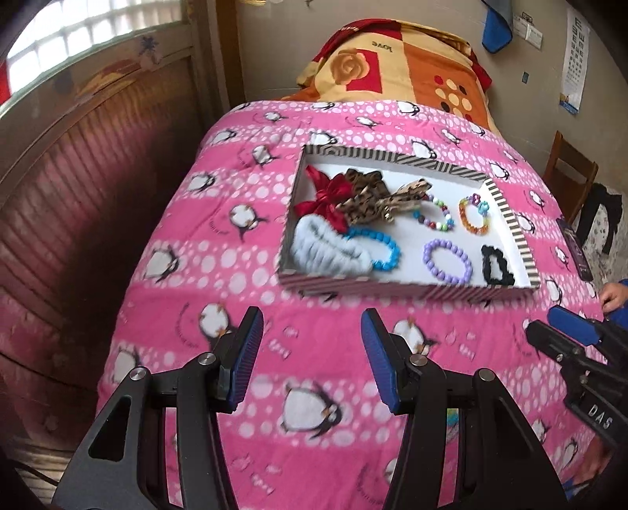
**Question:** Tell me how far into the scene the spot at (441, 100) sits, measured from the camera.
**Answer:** 449 mm.

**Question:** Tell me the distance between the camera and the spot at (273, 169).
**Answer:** 351 mm.

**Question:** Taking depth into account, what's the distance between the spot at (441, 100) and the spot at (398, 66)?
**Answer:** 140 mm.

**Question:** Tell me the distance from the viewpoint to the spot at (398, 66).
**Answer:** 444 mm.

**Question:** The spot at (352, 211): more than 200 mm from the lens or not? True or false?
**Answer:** True.

